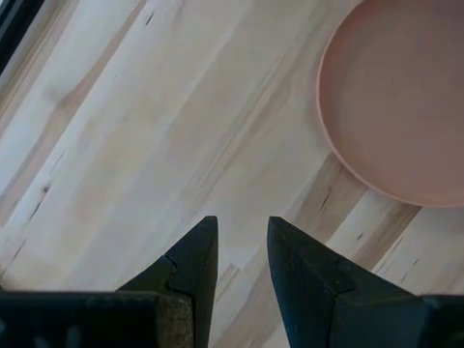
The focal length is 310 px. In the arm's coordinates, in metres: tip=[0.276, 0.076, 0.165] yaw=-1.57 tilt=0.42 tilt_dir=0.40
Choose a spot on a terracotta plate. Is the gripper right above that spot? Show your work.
Terracotta plate: pixel (420, 85)
Where the gripper would land: (262, 204)
Offset right in the picture ≈ 0.134 m
Offset up in the picture ≈ 0.102 m
Picture right, in the arm's axes = (cos(yaw), sin(yaw)) = (cos(-1.57), sin(-1.57)) = (0.001, -1.000)
Picture up, in the arm's axes = (-sin(yaw), cos(yaw)) = (1.000, 0.001)
Move = offset right · picture right + offset up · picture up = 0.134 · (0.001, -1.000) + 0.102 · (1.000, 0.001) = (0.102, -0.134) m
Goal = tip + move = (0.276, 0.076) + (0.102, -0.134) = (0.378, -0.058) m
Length of the move = √(0.102² + (-0.134)²) = 0.168 m
Lined up (within 0.02 m)? 0.168 ≥ 0.02, so no
